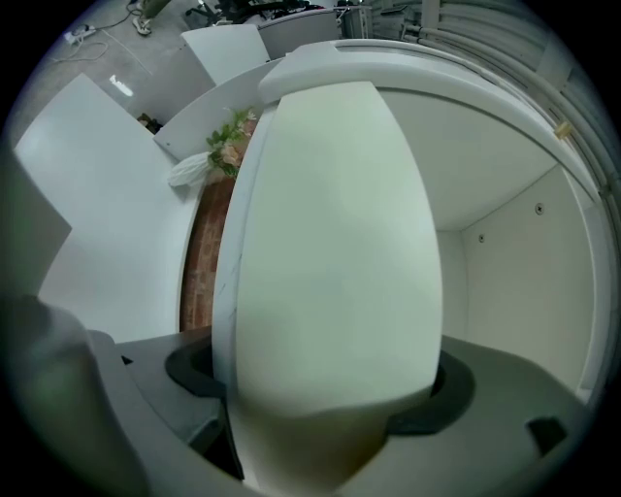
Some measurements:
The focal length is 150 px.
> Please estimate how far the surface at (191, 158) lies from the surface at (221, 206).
18.6 centimeters
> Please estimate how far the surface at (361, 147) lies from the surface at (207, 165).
45.0 centimeters
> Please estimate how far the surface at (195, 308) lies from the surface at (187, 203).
35.8 centimeters
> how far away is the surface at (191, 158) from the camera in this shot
31.2 centimeters
